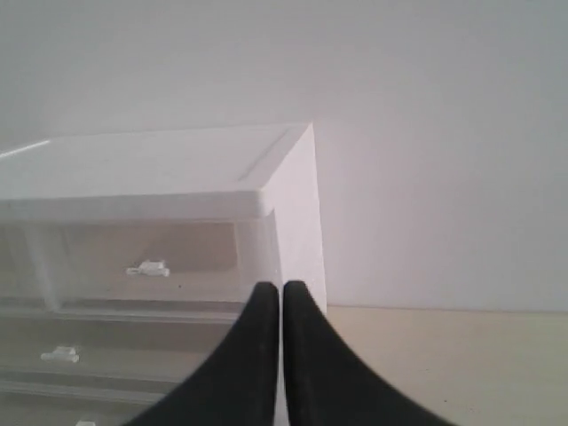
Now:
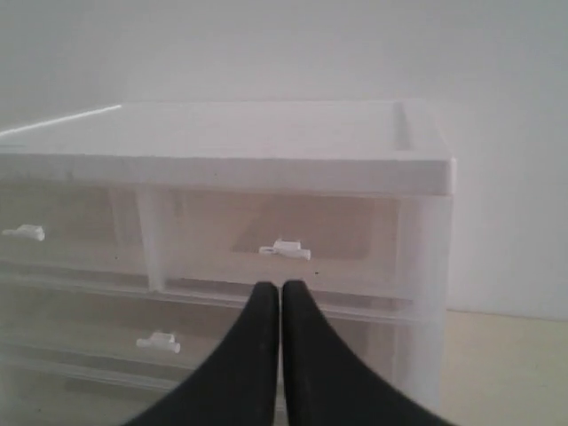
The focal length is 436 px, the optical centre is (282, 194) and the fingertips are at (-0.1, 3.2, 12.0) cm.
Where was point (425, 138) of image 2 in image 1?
[263, 167]
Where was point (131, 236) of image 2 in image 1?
[25, 266]
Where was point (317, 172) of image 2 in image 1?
[162, 204]
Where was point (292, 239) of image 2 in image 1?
[158, 259]
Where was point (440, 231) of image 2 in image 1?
[269, 245]
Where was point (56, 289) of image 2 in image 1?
out of view
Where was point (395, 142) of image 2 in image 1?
[242, 172]
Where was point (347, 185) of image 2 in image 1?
[186, 213]
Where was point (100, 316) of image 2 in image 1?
[9, 335]
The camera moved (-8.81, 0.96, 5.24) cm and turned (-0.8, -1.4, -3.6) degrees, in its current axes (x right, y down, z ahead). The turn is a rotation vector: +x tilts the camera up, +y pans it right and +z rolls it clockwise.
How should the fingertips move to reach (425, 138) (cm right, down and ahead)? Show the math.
Same point in image 1: (263, 167)
Lens distortion: small
With the camera's turn undone = (263, 167) rotated by (0.8, 1.4, 3.6) degrees = (276, 160)
Parallax in x = 276 - 425 = -149 px
Pixels from centre = 276 - 282 = -6 px
Depth = (focal length * move right - pixels from centre * move ahead) / parallax = (436 * (-8.81) - (-6) * 5.24) / (-149) = (-3841.16 - (-31.44)) / (-149) = -3809.72 / (-149) = 25.6 cm
Right of the camera = (x - centre x) * depth / focal length = (425 - 282) * 25.6 / 436 = 8.4 cm
Down from the camera = (y - centre y) * depth / focal length = (138 - 194) * 25.6 / 436 = -3.3 cm
From the fingertips = (right, down, depth) - fingertips = (8.4, -3.3, 25.6) - (-0.1, 3.2, 12.0) = (8.5, -6.5, 13.6) cm
Is that point where the fingertips would close? no
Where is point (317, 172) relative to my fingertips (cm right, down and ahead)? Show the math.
Same point in image 1: (162, 204)
Lens distortion: small
With the camera's turn undone = (162, 204) rotated by (0.8, 1.4, 3.6) degrees = (173, 191)
Parallax in x = 173 - 317 = -144 px
Pixels from centre = 173 - 282 = -109 px
Depth = (focal length * move right - pixels from centre * move ahead) / parallax = (436 * (-8.81) - (-109) * 5.24) / (-144) = (-3841.16 - (-571.16)) / (-144) = -3270 / (-144) = 22.7 cm
Right of the camera = (x - centre x) * depth / focal length = (317 - 282) * 22.7 / 436 = 1.8 cm
Down from the camera = (y - centre y) * depth / focal length = (172 - 194) * 22.7 / 436 = -1.1 cm
From the fingertips = (right, down, depth) - fingertips = (1.8, -1.1, 22.7) - (-0.1, 3.2, 12.0) = (1.9, -4.3, 10.7) cm
Is that point where the fingertips would close? no
